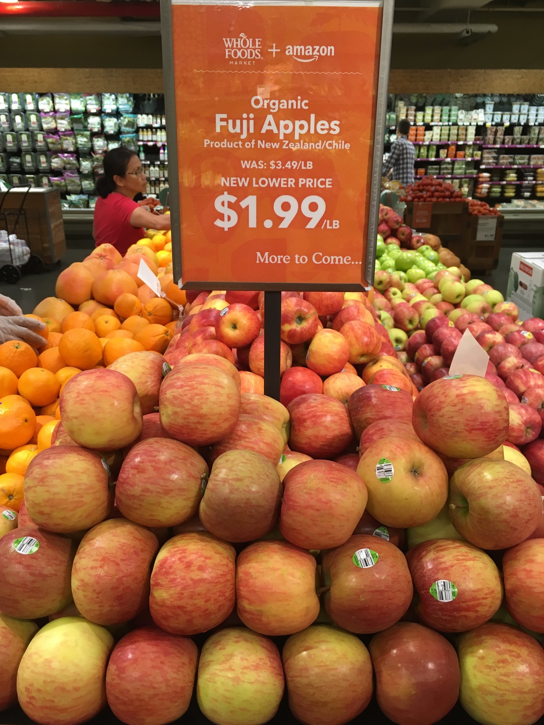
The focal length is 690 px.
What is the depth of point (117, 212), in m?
3.888
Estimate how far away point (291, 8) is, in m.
1.902
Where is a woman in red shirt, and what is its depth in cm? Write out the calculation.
Location: (122, 203)
Edges: (120, 146), (125, 252)
Size in pixels = √((125 - 120)² + (252 - 146)²) = 106 px
Real size ≈ 60.6 cm
Distance from the camera = focal length × real size / size in pixels = 690 × 60.6 / 106 = 394.5 cm
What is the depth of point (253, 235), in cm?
198.6
